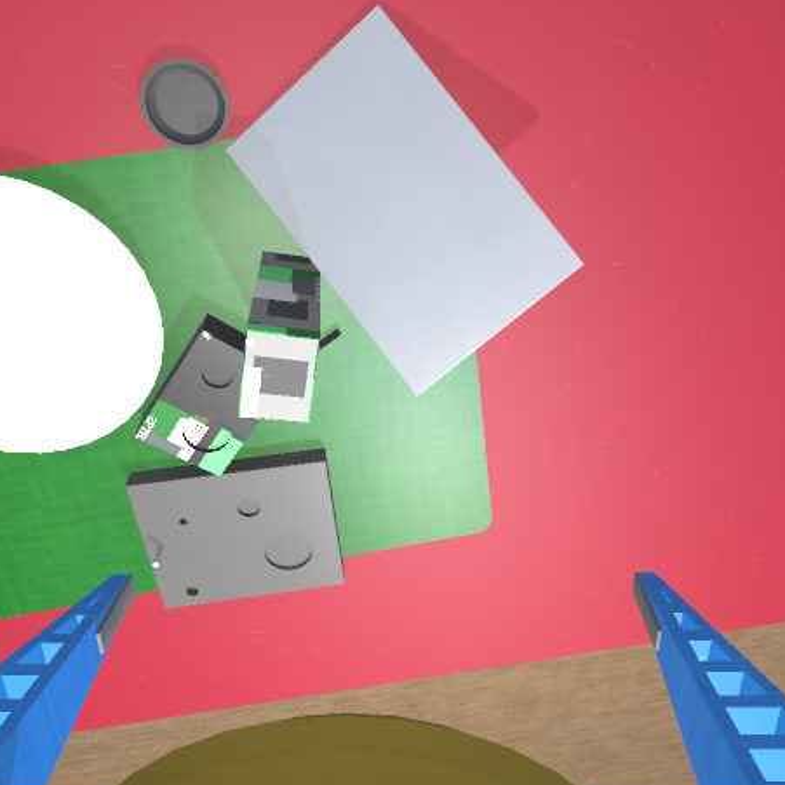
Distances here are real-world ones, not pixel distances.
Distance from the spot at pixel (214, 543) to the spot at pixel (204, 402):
144 millimeters
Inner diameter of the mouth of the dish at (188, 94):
49 millimeters
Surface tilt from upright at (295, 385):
90 deg
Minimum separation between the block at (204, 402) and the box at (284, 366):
13 millimeters
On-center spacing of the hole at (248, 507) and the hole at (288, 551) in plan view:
58 millimeters
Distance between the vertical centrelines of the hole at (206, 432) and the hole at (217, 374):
51 millimeters
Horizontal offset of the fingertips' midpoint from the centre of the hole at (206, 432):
218 millimeters
